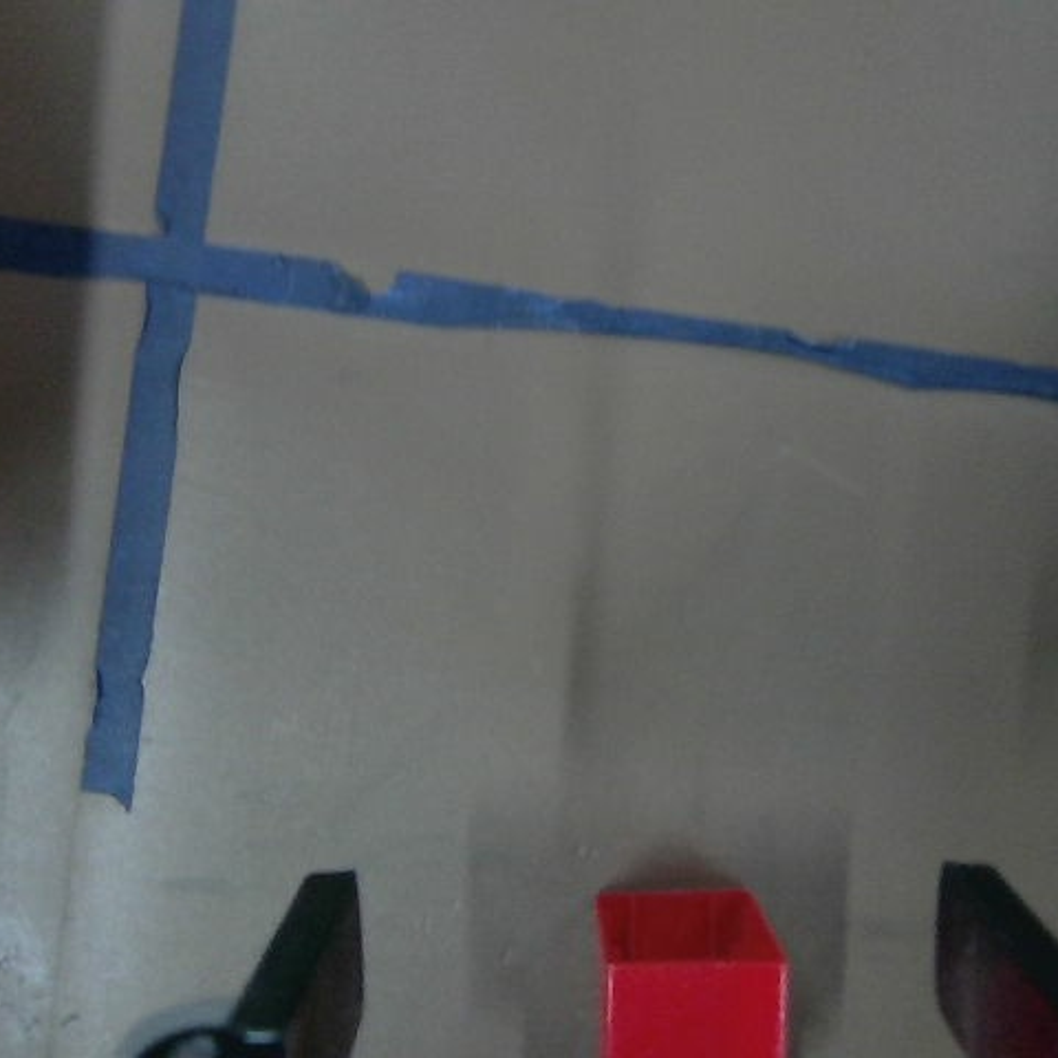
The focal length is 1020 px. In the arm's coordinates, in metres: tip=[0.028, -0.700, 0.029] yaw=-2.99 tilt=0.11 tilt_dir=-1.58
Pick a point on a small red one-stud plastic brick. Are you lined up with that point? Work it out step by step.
Small red one-stud plastic brick: at (693, 959)
Going straight down, the gripper lands at: (627, 827)
Offset right in the picture ~ 0.009 m
Offset up in the picture ~ -0.016 m
Picture right, in the arm's axes = (cos(yaw), sin(yaw)) = (cos(-2.99), sin(-2.99)) = (-0.989, -0.151)
Picture up, in the arm's axes = (-sin(yaw), cos(yaw)) = (0.151, -0.989)
Move = offset right * picture right + offset up * picture up = 0.009 * (-0.989, -0.151) + (-0.016) * (0.151, -0.989) = (-0.011, 0.014) m
Target = tip + move = (0.028, -0.700) + (-0.011, 0.014) = (0.017, -0.686) m
Distance to move = sqrt((-0.011)**2 + 0.014**2) = 0.018 m
Lined up (within 0.02 m)? 0.018 < 0.02, so yes
